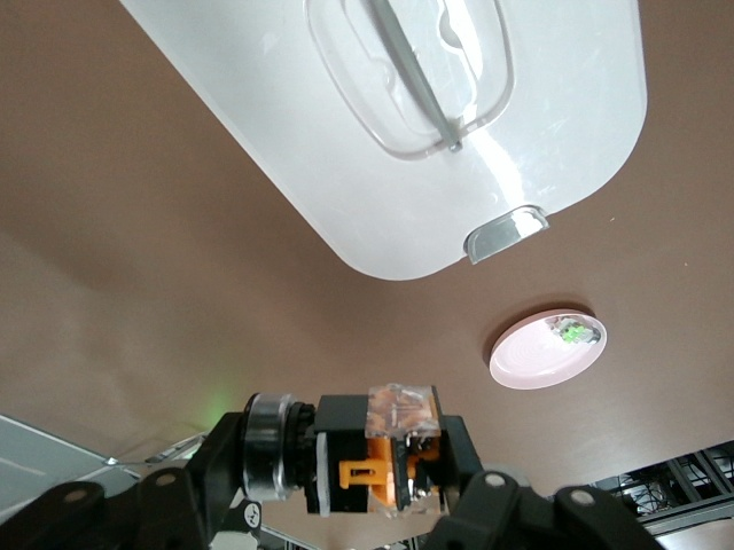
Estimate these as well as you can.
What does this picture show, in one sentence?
A robot gripper's camera looks at a brown surface holding a pale, rounded-corner plastic lid or container and a small pink dish with something green and clear in it.
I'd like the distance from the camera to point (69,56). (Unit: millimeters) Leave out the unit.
362
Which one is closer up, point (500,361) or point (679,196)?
point (679,196)
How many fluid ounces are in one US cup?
8 fluid ounces
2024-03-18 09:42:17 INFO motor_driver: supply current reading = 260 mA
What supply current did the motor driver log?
The motor driver logged a supply current of 260 mA.
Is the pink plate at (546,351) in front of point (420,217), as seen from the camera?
no
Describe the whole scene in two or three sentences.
A smooth brown surface fills most of the view, with a large whitish, translucent plastic object with rounded corners at the top and a small pink dish holding a bit of green and clear material to the right. At the bottom are black mechanical parts with orange pieces and a clear cover, apparently belonging to the gripper. Metal framing and dark openings show near the lower corners.
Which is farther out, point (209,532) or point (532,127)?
point (532,127)
